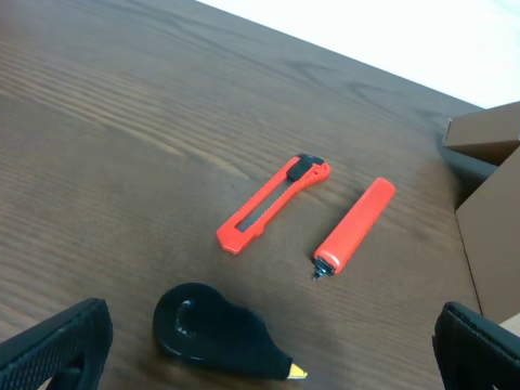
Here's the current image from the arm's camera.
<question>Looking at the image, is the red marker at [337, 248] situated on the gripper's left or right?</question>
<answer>Going by the photo, right.</answer>
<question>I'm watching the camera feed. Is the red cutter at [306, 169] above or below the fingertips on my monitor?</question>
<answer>The red cutter at [306, 169] appears above the fingertips in the photo.</answer>
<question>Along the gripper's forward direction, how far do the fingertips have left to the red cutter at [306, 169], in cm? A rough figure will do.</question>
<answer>Looks like 23 cm.</answer>
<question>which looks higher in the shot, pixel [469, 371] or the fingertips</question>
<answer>In the shot, the fingertips appear higher than pixel [469, 371].</answer>
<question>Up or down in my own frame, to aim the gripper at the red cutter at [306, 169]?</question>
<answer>In the end effector's frame, pointing straight at the red cutter at [306, 169] requires the gripper to move down.</answer>
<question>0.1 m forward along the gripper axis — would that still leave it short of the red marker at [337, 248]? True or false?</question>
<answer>true</answer>
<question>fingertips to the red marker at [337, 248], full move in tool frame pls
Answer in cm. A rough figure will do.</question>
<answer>You'd move 5 cm right, 7 cm down and 14 cm forward.</answer>
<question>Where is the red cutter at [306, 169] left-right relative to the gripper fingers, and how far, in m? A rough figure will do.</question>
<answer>Probably 0.03 m right.</answer>
